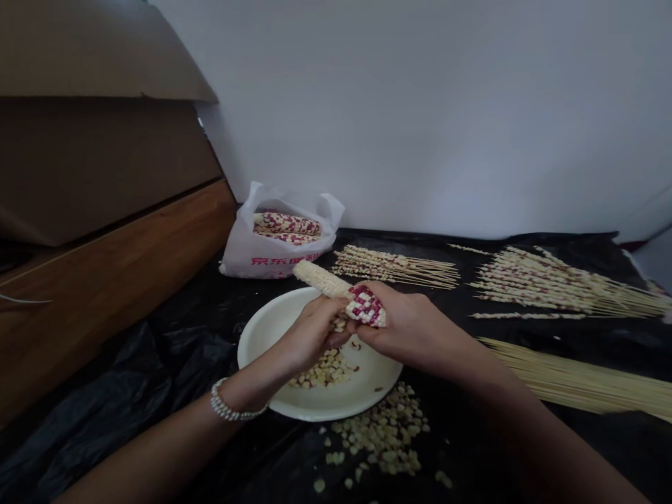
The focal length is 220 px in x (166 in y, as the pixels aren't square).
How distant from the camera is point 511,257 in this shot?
50.7cm

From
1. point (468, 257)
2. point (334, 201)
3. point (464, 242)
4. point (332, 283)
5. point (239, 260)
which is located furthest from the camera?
point (464, 242)

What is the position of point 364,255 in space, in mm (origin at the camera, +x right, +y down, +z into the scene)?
(62, 12, 495)

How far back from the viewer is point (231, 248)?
15.50 inches

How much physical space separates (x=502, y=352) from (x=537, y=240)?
0.397 meters

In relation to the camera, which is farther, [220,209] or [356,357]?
[220,209]

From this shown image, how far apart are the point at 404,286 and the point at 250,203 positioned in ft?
1.158

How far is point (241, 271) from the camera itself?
1.419 feet

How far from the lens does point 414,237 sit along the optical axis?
59.7cm

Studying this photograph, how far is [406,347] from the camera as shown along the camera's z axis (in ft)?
0.587

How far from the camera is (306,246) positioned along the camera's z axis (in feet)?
1.258

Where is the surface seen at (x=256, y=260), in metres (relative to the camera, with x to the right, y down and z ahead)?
(-0.143, 0.021, 0.384)

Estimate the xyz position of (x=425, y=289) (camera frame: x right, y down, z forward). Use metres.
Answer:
(0.177, 0.099, 0.440)

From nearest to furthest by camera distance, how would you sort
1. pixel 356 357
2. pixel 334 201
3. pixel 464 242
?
pixel 356 357, pixel 334 201, pixel 464 242

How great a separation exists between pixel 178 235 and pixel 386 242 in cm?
47.3

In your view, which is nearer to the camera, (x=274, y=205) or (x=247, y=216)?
(x=247, y=216)

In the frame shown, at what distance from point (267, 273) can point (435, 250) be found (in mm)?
405

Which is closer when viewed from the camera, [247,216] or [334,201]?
[247,216]

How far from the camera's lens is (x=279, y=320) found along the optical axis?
0.313 metres

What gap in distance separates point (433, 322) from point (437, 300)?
25.9 cm

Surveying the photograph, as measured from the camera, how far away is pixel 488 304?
40.7cm

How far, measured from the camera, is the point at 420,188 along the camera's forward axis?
538 mm

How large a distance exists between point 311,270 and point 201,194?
391 millimetres
